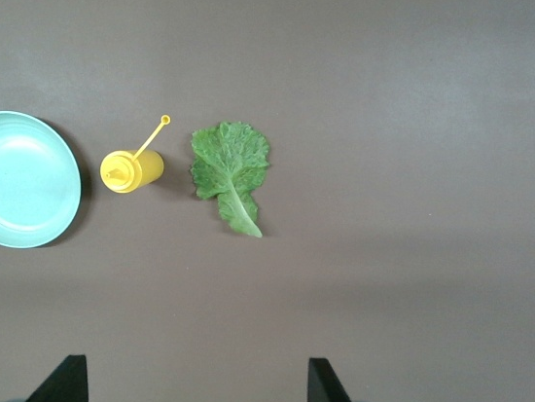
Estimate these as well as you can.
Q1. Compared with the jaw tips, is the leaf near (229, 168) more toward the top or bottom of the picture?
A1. The leaf near (229, 168) is closer to the top edge than the jaw tips.

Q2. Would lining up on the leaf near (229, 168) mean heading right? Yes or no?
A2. yes

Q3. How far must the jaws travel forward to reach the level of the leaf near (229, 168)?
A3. 0.390 m or so.

